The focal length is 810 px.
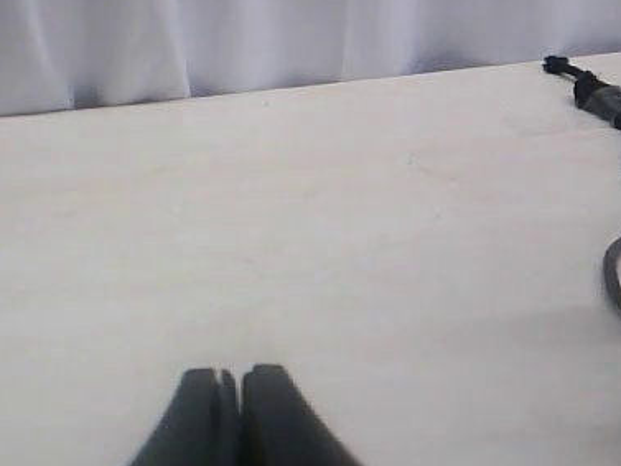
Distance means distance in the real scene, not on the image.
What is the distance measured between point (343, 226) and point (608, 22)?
37.3cm

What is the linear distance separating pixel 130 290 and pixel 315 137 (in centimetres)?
21.8

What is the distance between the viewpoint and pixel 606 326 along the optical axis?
16.87 inches

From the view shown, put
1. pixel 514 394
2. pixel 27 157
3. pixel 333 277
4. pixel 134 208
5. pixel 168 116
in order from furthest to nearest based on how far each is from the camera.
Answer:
pixel 168 116
pixel 27 157
pixel 134 208
pixel 333 277
pixel 514 394

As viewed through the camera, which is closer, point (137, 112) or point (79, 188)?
point (79, 188)

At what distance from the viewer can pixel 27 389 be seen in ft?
1.263

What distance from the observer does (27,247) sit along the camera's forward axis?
19.25 inches

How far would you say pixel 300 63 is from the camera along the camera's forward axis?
689mm

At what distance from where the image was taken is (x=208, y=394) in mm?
104

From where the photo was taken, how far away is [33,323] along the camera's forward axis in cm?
42.7

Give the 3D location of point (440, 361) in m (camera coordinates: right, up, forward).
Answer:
(0.063, -0.063, 0.405)

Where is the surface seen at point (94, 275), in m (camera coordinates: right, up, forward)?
(-0.126, -0.025, 0.465)

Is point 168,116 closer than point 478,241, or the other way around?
point 478,241

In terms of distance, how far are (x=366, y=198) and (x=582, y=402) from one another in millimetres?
202

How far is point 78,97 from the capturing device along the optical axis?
0.657m

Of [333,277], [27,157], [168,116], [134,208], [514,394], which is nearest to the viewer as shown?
[514,394]

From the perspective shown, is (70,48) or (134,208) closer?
(134,208)

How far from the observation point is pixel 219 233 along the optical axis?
50.3 cm

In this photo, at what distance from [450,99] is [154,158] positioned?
244 millimetres

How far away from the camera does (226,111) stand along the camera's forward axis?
0.655 metres

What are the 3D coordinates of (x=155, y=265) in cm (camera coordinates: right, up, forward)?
(-9.1, -1.9, 47.3)

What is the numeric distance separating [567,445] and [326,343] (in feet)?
0.394

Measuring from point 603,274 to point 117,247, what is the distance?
0.279m
